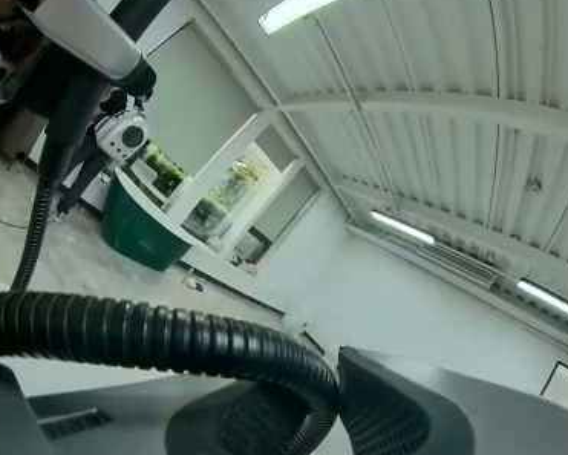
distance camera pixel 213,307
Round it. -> 304 centimetres
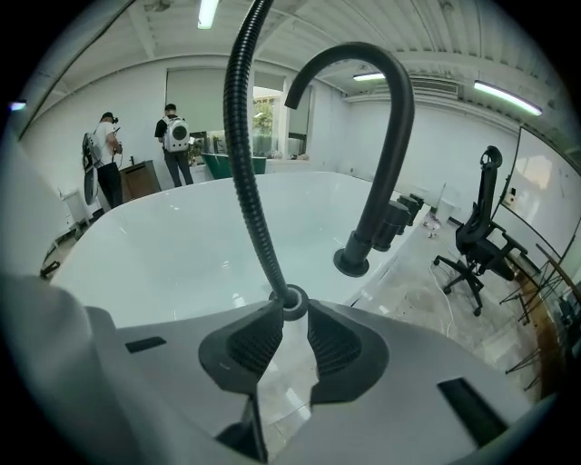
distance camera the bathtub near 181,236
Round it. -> 58 centimetres
